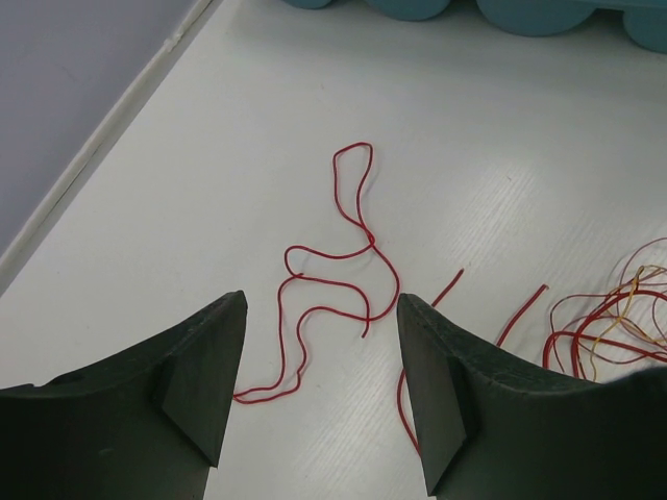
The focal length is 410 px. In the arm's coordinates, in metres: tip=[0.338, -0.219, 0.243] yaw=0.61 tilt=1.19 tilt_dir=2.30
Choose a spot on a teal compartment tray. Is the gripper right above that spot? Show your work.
Teal compartment tray: at (528, 18)
Spot straight below the gripper: (401, 344)
Error right in the image ≈ 0.134 m
Error up in the image ≈ 0.279 m
Image right, in the arm's axes = (cos(yaw), sin(yaw)) = (cos(0.61), sin(0.61)) = (0.820, 0.573)
Image up, in the arm's axes = (-sin(yaw), cos(yaw)) = (-0.573, 0.820)
Move = error right * image right + error up * image up = 0.134 * (0.820, 0.573) + 0.279 * (-0.573, 0.820) = (-0.050, 0.306) m
Goal = tip + move = (0.338, -0.219) + (-0.050, 0.306) = (0.288, 0.087) m
Distance to move = sqrt((-0.050)^2 + 0.306^2) = 0.310 m
Lined up (within 0.02 m)? 0.310 >= 0.02, so no
